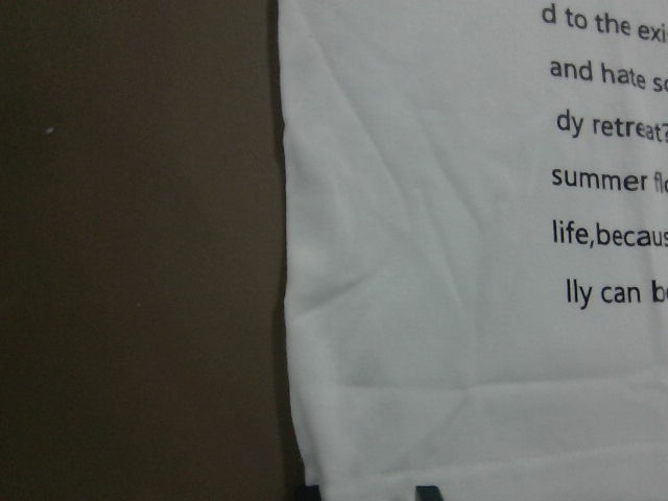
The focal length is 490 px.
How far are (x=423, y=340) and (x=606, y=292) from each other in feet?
0.261

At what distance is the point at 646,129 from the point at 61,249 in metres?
0.222

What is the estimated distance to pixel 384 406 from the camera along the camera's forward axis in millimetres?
158

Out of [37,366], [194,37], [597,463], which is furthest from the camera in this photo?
[597,463]

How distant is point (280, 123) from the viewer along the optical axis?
16.1 centimetres

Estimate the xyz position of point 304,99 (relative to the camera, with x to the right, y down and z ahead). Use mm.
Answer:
(-10, -52, 163)

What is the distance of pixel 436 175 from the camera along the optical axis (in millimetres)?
173

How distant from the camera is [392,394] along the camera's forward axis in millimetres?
159

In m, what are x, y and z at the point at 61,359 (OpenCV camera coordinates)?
(-0.077, 0.030, 0.137)

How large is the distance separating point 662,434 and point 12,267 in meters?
0.232

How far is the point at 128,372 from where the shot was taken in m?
0.141

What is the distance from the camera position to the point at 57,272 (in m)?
0.139

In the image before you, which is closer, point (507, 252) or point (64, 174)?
point (64, 174)

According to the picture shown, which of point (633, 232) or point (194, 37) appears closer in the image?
point (194, 37)

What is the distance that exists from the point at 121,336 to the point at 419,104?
0.125 meters

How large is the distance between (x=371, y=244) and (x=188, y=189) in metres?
0.061

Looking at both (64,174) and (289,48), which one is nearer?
(64,174)

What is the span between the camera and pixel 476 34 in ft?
0.605

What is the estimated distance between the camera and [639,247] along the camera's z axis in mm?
193

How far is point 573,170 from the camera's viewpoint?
189 mm

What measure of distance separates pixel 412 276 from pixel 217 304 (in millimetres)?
65

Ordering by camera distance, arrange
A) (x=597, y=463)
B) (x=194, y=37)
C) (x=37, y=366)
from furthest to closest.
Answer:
(x=597, y=463)
(x=194, y=37)
(x=37, y=366)

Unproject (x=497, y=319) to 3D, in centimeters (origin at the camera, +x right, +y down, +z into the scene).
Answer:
(5.8, 2.4, 17.3)
